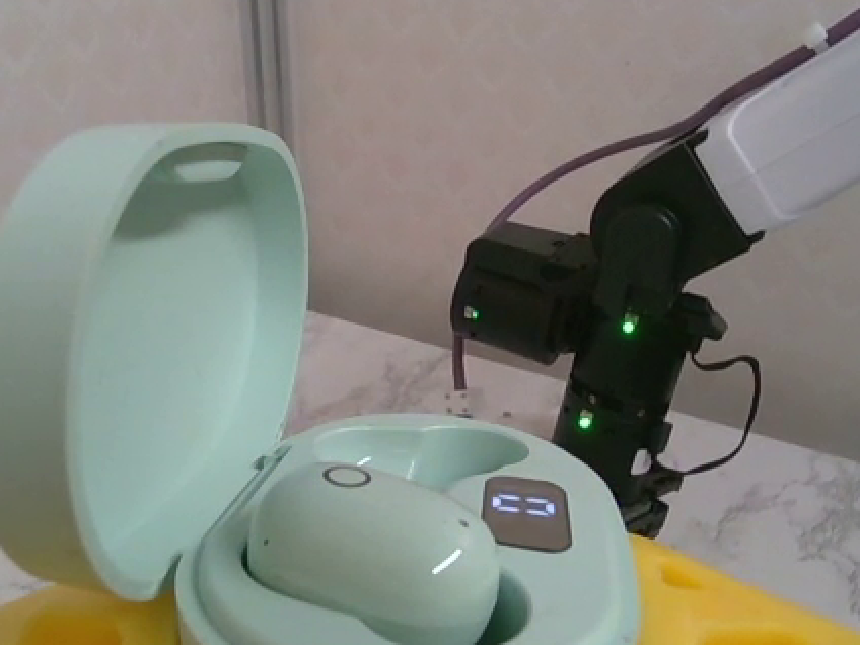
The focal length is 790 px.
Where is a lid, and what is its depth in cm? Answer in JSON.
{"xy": [169, 236], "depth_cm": 9.1}
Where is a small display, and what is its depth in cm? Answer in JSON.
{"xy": [524, 510], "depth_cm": 8.6}
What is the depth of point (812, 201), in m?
0.34
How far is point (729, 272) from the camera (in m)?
0.70
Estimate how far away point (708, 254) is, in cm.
36.2
